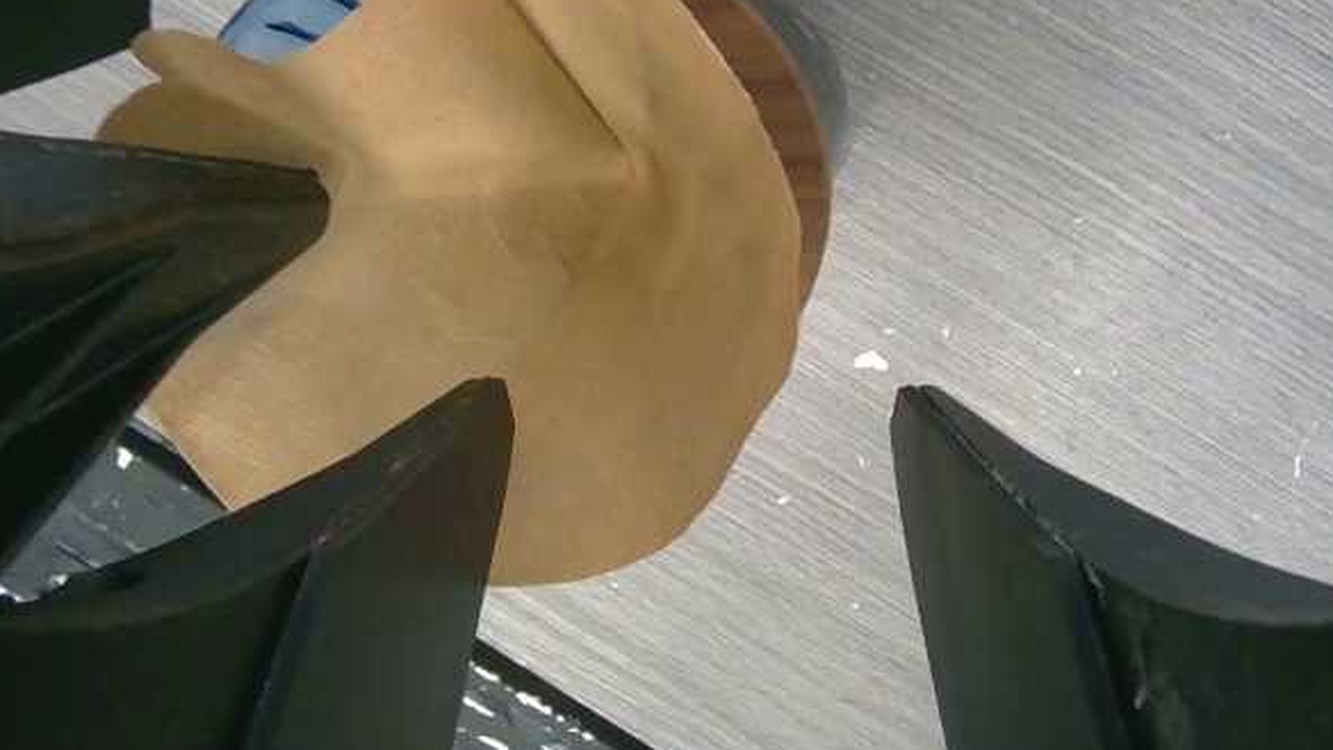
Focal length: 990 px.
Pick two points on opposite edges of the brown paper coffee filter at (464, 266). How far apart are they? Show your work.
Actual size ≈ 8.2 cm
Edges: (287, 60), (686, 525)
Apparent size = √((686 − 287)² + (525 − 60)²) = 613 px
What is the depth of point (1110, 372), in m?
0.33
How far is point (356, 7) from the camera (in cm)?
13.3
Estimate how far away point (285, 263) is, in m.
0.16
